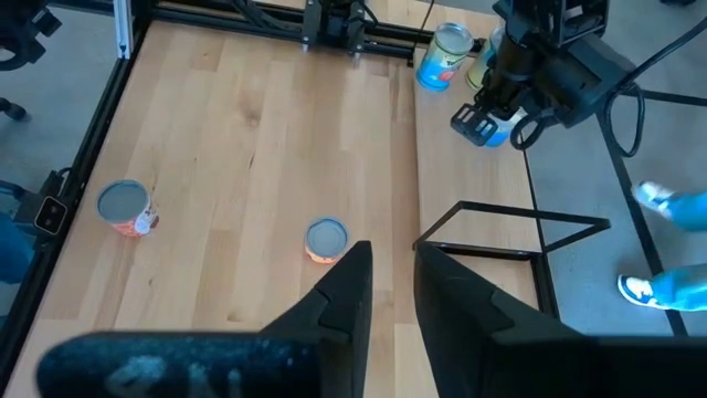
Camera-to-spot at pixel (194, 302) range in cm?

48.8

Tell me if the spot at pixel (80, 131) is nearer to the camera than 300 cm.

Yep.

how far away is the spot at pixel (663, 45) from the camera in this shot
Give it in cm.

249.8

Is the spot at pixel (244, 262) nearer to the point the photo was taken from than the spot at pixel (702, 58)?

Yep.

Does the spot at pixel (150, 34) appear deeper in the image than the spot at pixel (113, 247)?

Yep.

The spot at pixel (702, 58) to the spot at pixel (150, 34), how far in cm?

346.8

